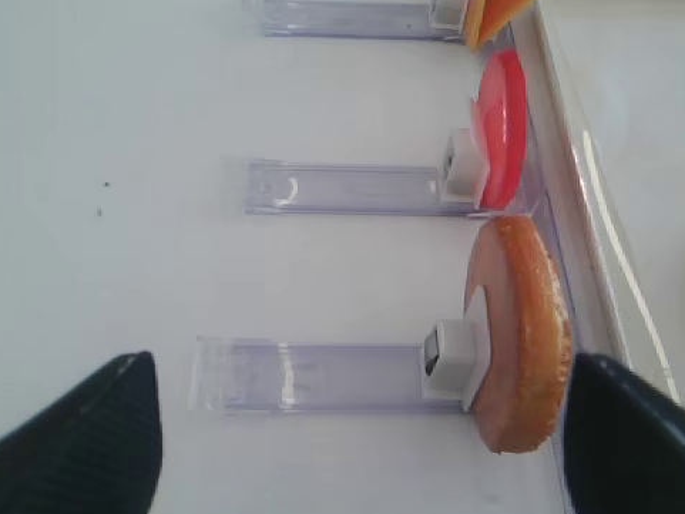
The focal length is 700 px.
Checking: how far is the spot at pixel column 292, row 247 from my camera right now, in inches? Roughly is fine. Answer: Close to 15 in.
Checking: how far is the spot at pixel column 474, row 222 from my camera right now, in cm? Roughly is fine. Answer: 39 cm from the camera.
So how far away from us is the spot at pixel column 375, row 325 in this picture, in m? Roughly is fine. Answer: It's 0.35 m away.
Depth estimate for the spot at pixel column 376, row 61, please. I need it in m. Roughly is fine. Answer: Around 0.46 m.
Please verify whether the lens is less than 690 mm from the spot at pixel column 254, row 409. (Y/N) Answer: Y
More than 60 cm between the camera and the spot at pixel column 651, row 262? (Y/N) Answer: N
